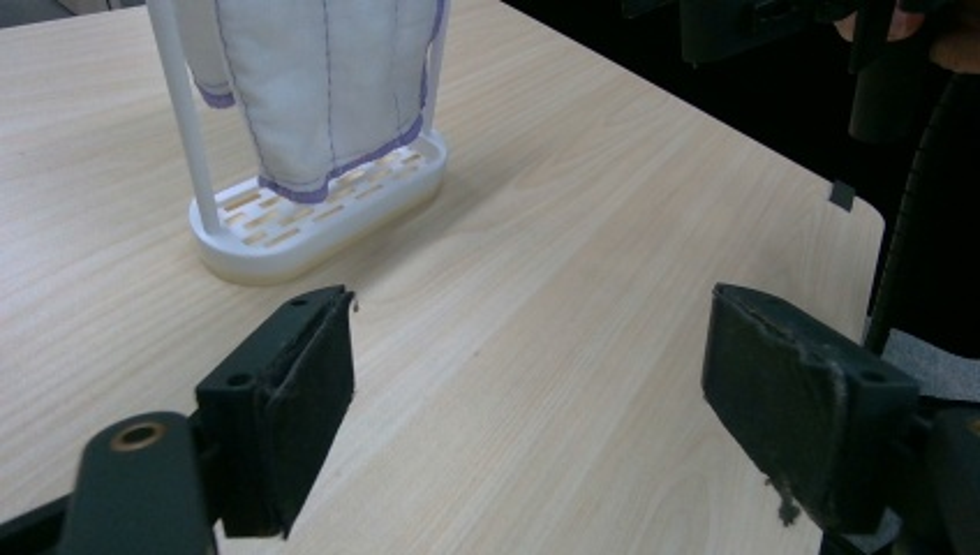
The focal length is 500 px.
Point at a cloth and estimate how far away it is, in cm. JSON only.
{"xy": [315, 63], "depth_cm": 20.6}
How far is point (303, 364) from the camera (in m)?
0.073
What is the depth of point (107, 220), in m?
0.268
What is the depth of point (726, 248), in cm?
38.1
